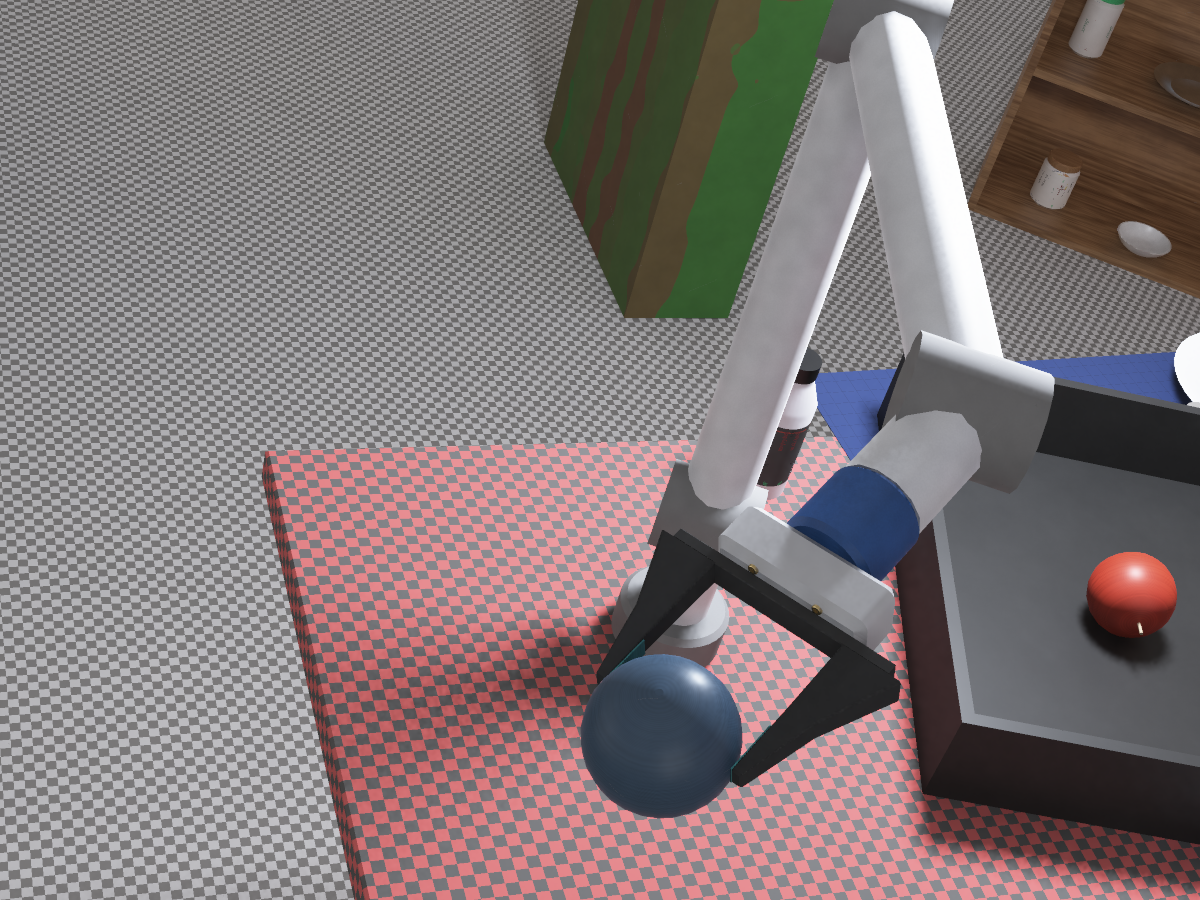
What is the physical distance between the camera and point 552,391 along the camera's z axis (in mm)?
2658

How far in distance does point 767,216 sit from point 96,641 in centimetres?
150.3

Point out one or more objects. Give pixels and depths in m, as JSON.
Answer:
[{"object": "ball", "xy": [661, 736], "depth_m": 0.710}]

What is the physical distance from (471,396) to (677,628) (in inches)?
55.91

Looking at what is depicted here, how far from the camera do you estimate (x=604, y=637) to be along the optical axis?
4.096ft

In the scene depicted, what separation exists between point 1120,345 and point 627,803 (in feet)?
8.393

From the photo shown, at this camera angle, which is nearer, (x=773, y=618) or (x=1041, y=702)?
(x=773, y=618)

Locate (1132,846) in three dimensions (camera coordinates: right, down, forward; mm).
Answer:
(359, 267, 1216)

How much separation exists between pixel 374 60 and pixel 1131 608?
2.233 m

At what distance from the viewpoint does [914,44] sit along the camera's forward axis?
0.995 metres

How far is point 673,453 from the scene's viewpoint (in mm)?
1413

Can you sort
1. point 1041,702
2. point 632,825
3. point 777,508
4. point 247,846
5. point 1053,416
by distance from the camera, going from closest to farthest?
point 632,825 → point 1041,702 → point 777,508 → point 1053,416 → point 247,846

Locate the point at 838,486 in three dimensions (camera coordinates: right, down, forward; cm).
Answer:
(10.5, 1.6, 79.5)

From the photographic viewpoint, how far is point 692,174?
2.670 metres

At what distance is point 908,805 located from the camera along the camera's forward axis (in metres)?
1.197

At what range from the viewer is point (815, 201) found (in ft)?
3.499

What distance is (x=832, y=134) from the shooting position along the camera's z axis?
3.445ft
